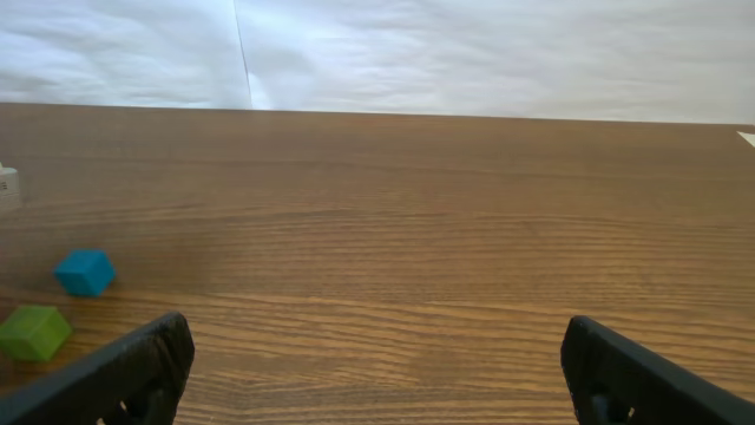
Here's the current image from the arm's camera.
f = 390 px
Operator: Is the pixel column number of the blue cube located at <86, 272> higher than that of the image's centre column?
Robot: no
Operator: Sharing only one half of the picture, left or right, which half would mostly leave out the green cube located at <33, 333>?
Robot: right
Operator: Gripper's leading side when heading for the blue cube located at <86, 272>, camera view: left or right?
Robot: left
